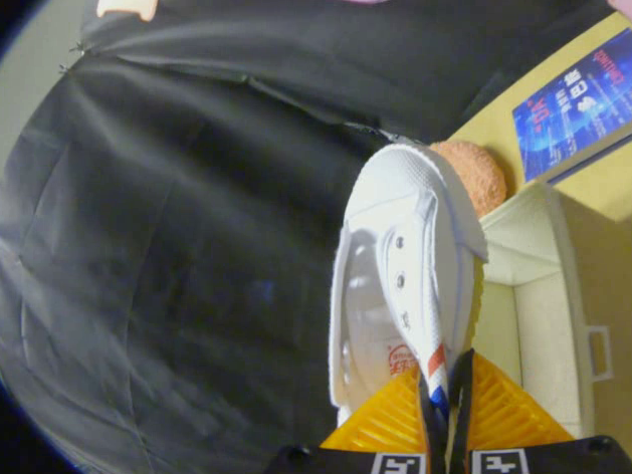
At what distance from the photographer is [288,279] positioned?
2.358 ft

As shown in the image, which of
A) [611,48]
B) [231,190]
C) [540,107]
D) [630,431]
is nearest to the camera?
[630,431]

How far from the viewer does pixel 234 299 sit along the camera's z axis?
68.4 centimetres

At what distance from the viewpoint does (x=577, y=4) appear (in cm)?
32.9

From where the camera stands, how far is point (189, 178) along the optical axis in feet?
2.41

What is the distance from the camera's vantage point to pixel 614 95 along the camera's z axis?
0.758 feet

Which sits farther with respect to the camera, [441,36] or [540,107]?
[441,36]

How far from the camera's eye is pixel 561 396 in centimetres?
24.9

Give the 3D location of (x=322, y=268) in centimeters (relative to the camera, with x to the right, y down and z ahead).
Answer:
(1.2, 8.0, 74.0)

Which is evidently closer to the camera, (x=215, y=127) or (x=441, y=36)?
(x=441, y=36)

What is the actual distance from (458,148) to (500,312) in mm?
309

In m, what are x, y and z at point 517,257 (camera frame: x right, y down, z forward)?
(0.203, 0.025, 0.290)

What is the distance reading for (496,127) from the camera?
0.53 metres

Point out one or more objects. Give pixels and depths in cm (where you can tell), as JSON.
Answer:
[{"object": "blue book", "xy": [595, 103], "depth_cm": 26.2}, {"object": "open storage box", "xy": [589, 284], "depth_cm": 15.0}, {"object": "white shoe", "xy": [399, 262]}]

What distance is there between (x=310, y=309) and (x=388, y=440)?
2.094ft

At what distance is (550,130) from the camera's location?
1.102 ft

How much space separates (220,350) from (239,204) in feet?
1.18

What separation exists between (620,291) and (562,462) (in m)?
0.20
